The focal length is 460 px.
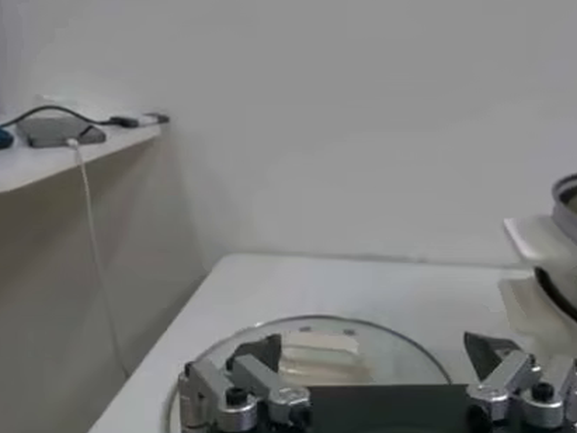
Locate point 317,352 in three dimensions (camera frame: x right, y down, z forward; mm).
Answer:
(29, 129, 437)

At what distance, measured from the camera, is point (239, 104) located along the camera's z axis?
733 mm

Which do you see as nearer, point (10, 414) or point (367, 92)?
point (367, 92)

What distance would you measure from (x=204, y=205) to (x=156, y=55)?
0.786 feet

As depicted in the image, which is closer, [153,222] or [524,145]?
[524,145]

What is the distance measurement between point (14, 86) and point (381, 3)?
590 mm

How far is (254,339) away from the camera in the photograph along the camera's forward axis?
0.55m

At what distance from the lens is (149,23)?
28.54 inches

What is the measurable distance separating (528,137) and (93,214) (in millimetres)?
723

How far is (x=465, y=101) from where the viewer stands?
657 mm

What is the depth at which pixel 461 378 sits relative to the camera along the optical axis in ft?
1.54

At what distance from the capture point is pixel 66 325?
3.065 ft

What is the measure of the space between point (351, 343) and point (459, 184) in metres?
0.38

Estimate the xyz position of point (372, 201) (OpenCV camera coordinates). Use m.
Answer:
(0.136, -0.023, 0.734)

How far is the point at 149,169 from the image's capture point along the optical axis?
798 millimetres

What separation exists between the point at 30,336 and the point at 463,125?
896 millimetres

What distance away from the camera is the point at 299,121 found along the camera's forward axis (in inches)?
28.34

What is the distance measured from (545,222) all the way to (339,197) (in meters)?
0.41

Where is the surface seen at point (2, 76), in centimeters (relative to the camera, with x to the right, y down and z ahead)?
(-44.9, -22.0, 80.2)

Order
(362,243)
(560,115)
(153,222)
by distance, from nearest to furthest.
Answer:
(560,115)
(362,243)
(153,222)

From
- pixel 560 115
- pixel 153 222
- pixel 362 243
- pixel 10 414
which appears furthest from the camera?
pixel 10 414

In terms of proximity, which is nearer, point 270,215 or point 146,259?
point 270,215

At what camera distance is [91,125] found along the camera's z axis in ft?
2.05
